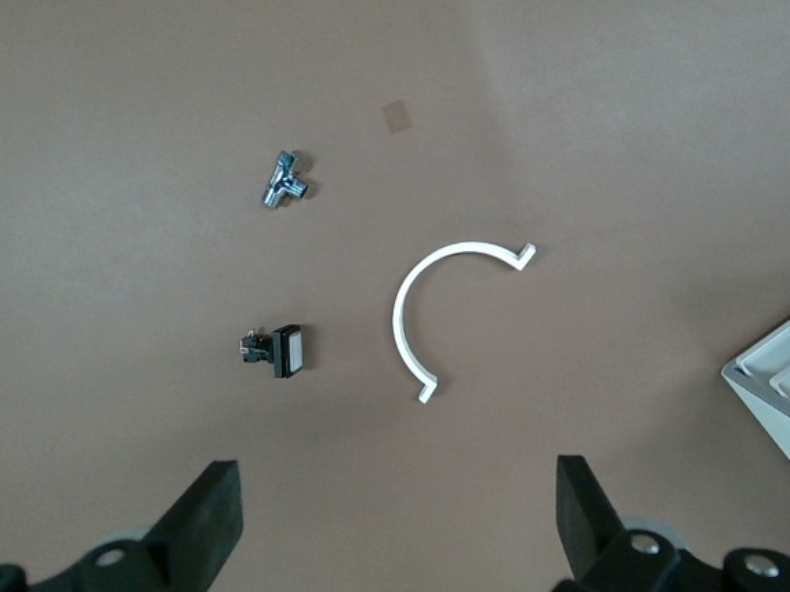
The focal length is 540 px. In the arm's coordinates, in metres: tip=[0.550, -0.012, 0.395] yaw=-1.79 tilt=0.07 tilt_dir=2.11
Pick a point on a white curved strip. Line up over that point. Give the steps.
White curved strip: at (399, 318)
Going straight down, the gripper lands at: (445, 274)
Error right in the picture ≈ -0.047 m
Error up in the picture ≈ -0.043 m
Picture right, in the arm's axes = (cos(yaw), sin(yaw)) = (cos(-1.79), sin(-1.79)) = (-0.217, -0.976)
Picture up, in the arm's axes = (-sin(yaw), cos(yaw)) = (0.976, -0.217)
Move = error right * picture right + error up * picture up = -0.047 * (-0.217, -0.976) + (-0.043) * (0.976, -0.217) = (-0.032, 0.055) m
Target = tip + move = (0.550, -0.012) + (-0.032, 0.055) = (0.518, 0.043) m
Length of the move = sqrt((-0.032)^2 + 0.055^2) = 0.064 m
Lined up before moving (within 0.02 m)? 0.064 >= 0.02, so no
